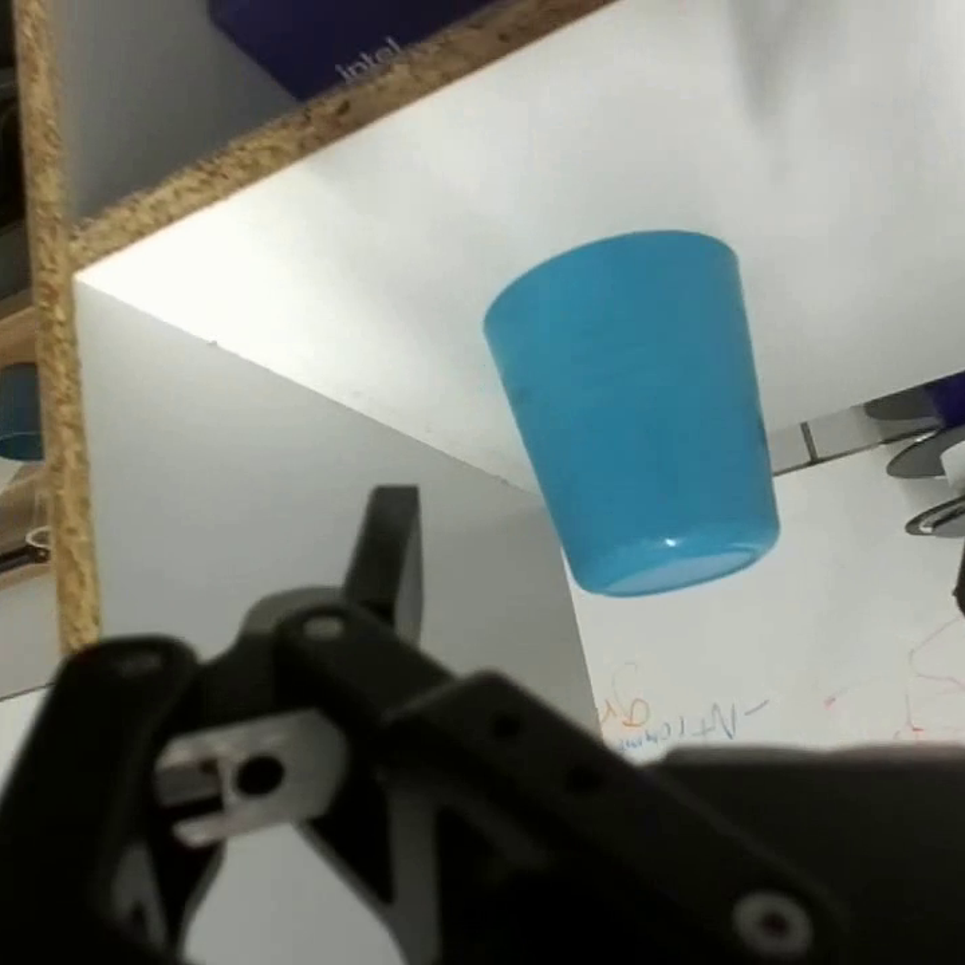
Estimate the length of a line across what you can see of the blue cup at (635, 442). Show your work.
True span: about 10.2 cm
Edges: (601, 240), (661, 593)
Span in pixels = sqrt((661 - 601)^2 + (593 - 240)^2) = 358 px
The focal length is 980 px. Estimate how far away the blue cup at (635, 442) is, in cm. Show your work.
Distance from the camera = focal length * true span / span in pixels = 980 * 10.2 / 358 = 27.9 cm
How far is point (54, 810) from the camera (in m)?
0.083
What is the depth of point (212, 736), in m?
0.099
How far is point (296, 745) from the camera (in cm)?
10.3
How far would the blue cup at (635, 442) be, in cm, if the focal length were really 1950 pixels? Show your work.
Distance from the camera = focal length * true span / span in pixels = 1950 * 10.2 / 358 = 55.6 cm
